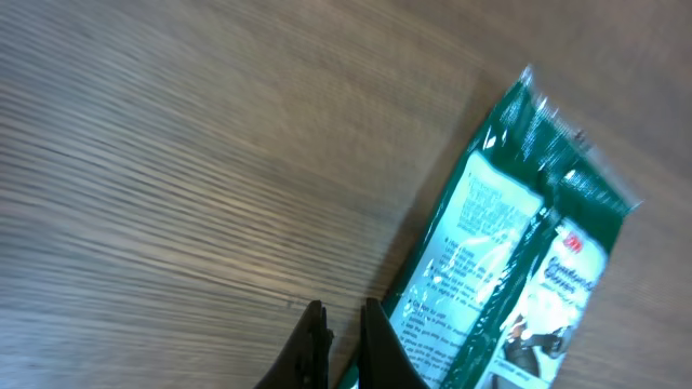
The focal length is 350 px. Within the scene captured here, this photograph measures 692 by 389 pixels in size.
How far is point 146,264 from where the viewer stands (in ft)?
0.45

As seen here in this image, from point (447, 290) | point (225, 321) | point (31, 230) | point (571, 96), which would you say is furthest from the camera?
point (571, 96)

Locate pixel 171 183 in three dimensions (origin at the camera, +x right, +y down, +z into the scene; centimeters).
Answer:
(-6.8, -0.5, 13.7)

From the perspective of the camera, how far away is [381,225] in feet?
0.56

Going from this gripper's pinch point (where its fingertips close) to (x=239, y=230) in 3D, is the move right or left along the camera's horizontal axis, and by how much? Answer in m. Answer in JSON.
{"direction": "left", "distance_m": 0.044}

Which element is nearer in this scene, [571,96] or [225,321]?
[225,321]

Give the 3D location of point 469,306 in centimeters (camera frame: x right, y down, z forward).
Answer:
(6.5, 5.8, 18.2)

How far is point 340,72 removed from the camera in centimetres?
15.4

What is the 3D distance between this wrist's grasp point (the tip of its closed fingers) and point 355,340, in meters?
0.09

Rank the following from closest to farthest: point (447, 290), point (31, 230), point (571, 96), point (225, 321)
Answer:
1. point (31, 230)
2. point (225, 321)
3. point (447, 290)
4. point (571, 96)

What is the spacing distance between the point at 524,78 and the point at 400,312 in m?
0.14

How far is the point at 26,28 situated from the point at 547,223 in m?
0.24

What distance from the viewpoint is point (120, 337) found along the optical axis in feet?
0.45

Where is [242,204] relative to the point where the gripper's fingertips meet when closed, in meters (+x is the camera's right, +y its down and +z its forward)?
(-0.042, -0.030, 0.052)

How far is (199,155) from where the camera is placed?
13.9cm

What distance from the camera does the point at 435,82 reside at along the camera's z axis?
171mm

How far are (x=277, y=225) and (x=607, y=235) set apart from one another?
0.667ft

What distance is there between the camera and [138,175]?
0.13 meters

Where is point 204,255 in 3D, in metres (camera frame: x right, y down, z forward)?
(-0.058, 0.025, 0.145)

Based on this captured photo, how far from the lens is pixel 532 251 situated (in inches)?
7.53

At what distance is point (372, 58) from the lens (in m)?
0.16

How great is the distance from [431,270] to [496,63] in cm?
11.3

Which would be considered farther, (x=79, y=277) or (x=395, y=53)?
(x=395, y=53)

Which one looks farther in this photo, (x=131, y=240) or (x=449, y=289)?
(x=449, y=289)

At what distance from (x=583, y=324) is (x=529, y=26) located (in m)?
0.19

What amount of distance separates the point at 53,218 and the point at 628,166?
310mm

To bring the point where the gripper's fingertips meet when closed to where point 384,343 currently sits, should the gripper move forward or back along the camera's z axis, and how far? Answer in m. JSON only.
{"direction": "back", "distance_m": 0.026}
